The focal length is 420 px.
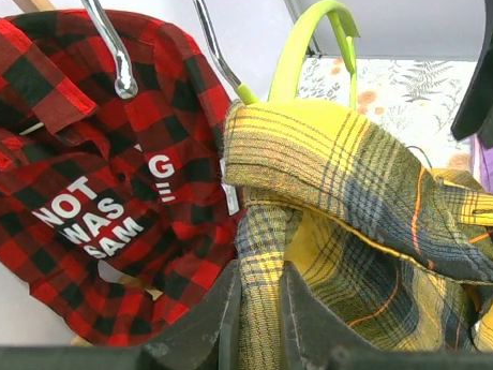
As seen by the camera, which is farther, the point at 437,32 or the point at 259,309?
the point at 437,32

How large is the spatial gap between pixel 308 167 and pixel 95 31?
361mm

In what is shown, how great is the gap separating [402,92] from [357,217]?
0.768 meters

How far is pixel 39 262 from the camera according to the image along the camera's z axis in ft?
2.189

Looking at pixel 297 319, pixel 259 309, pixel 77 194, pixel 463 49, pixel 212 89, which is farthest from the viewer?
pixel 463 49

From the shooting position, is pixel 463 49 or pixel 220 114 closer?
pixel 220 114

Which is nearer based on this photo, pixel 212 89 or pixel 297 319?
pixel 297 319

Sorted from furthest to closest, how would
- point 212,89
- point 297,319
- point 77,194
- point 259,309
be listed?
point 77,194 → point 212,89 → point 259,309 → point 297,319

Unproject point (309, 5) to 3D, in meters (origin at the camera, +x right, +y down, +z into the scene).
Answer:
(0.152, -0.425, 1.007)

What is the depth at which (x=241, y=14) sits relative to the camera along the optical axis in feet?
3.041

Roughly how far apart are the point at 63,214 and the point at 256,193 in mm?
546

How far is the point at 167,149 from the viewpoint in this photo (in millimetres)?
517

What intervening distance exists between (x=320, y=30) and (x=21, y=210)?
2.556 feet

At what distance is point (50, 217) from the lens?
1.994ft

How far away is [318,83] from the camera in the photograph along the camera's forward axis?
972 mm

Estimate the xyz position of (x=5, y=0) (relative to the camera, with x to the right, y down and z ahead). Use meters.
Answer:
(-0.304, -0.231, 0.556)

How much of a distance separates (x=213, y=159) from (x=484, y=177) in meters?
0.406

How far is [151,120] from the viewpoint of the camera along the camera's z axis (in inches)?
19.24

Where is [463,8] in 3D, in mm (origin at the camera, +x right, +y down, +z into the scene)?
(414, -337, 790)

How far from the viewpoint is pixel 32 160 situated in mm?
504

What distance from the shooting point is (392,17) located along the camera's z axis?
897 mm

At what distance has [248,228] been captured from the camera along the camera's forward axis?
0.426ft

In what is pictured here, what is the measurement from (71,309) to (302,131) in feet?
2.166
